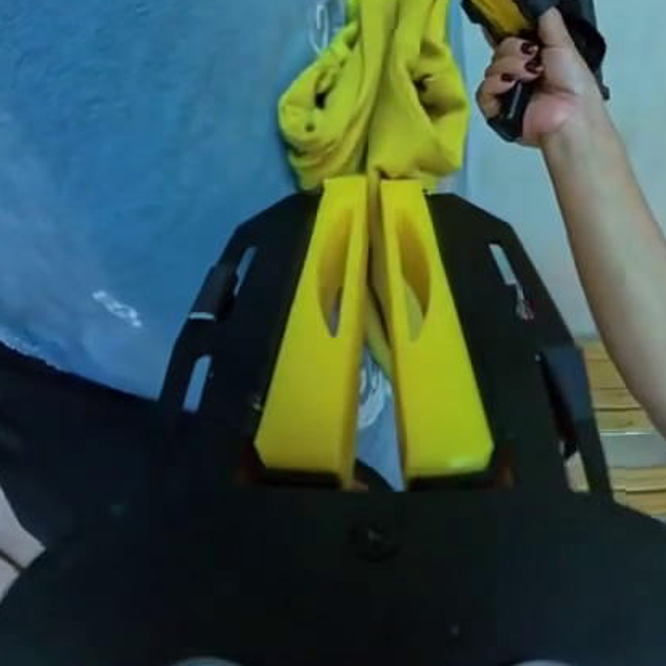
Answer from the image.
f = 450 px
[request] Is the spot at pixel (129,155) less than 14 inches from the camera?
[reply] Yes
[request] Looking at this photo, is the spot at pixel (185,79) or the spot at pixel (637,439) farther from where the picture was taken?
[reply] spot at pixel (637,439)
[request] Depth check: which is nearer the camera, the spot at pixel (150,89) or the spot at pixel (621,411)?
[reply] spot at pixel (150,89)
[request] does the spot at pixel (18,446) sit closer to the lens than the spot at pixel (547,226) does
[reply] Yes
[request] How far is the spot at pixel (18,446) away from the spot at pixel (547,226), in inches? Just the number.
[reply] 85.6
